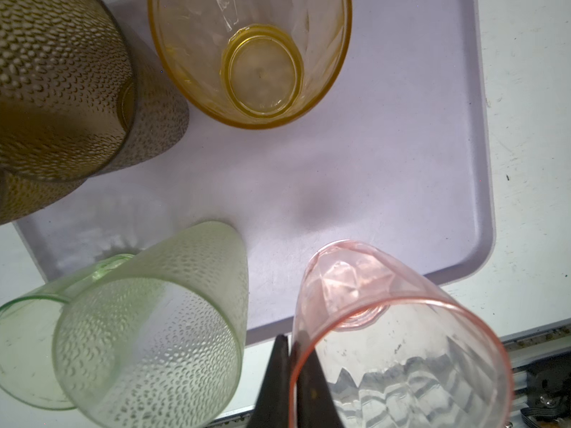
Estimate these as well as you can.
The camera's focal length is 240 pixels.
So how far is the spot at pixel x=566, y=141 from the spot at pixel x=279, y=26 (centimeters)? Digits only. 26.5
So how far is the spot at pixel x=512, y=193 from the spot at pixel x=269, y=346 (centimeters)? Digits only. 26.7
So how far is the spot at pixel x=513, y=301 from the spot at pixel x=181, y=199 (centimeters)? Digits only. 33.8
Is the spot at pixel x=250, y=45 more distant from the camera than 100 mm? Yes
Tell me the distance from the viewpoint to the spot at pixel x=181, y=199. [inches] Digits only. 8.0
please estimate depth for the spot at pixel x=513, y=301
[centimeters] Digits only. 24.3
